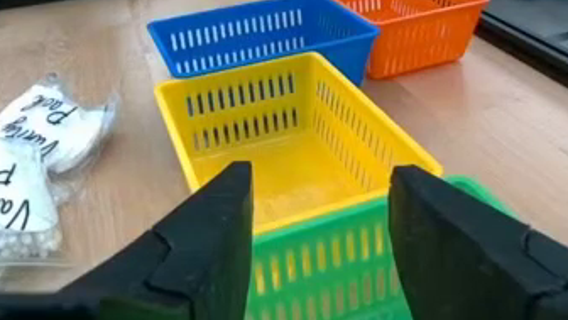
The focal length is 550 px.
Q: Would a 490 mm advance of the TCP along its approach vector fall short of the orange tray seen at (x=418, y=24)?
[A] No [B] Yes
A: [A] No
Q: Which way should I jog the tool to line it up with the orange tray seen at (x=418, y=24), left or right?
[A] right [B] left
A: [A] right
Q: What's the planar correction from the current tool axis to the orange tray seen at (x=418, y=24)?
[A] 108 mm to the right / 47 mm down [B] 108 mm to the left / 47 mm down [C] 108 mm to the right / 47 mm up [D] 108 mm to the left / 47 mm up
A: [A] 108 mm to the right / 47 mm down
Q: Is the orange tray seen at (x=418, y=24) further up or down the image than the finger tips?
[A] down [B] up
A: [B] up
